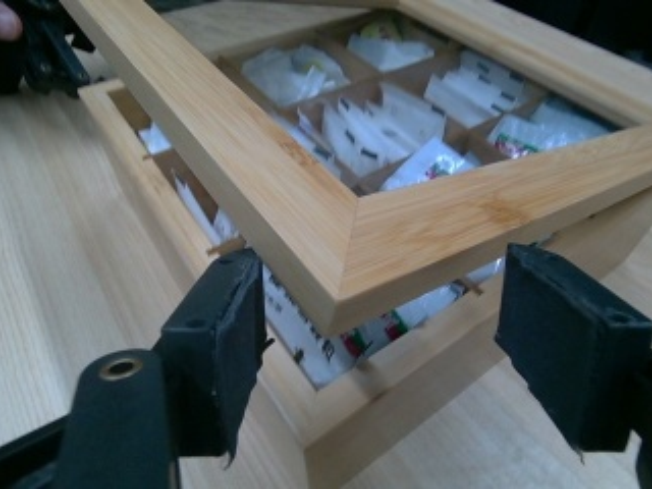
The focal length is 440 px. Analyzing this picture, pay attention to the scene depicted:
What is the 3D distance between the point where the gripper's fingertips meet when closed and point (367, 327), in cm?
4.3

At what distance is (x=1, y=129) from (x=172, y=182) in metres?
0.239

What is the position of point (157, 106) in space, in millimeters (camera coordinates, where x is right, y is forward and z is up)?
(-55, 149, 46)

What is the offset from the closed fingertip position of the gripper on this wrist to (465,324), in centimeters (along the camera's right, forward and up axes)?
(3.2, 3.2, -2.0)

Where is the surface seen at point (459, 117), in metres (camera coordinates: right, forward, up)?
(0.075, 0.243, 0.071)

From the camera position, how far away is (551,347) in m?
0.078

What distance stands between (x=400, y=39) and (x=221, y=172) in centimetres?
24.7

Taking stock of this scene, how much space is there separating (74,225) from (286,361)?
205mm

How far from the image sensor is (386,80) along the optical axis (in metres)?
0.252

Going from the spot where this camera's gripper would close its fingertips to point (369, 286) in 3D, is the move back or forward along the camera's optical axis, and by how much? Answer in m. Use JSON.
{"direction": "back", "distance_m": 0.026}

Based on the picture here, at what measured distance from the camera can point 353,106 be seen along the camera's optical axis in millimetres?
231

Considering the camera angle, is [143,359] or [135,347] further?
[135,347]

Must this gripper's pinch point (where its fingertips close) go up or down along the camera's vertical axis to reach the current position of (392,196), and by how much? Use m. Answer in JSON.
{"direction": "up", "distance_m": 0.018}

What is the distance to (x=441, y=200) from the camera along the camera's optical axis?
11.3cm

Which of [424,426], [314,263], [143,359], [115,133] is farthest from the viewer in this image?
[115,133]

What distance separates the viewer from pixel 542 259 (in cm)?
8.7

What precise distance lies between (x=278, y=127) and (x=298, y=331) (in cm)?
7.0

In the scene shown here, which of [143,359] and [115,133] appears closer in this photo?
[143,359]

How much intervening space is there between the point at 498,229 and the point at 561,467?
139 millimetres

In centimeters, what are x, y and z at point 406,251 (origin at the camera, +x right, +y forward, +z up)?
(1.7, 9.4, -0.1)

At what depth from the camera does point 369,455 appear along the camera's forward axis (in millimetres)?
172

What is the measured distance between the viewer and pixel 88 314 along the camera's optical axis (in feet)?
0.770

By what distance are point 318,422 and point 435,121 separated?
0.167m

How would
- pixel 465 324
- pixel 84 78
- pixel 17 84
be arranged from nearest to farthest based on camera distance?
pixel 465 324 < pixel 84 78 < pixel 17 84

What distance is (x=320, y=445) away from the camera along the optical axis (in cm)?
12.6

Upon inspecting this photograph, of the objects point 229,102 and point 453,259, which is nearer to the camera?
point 453,259

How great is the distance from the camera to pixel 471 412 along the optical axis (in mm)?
200
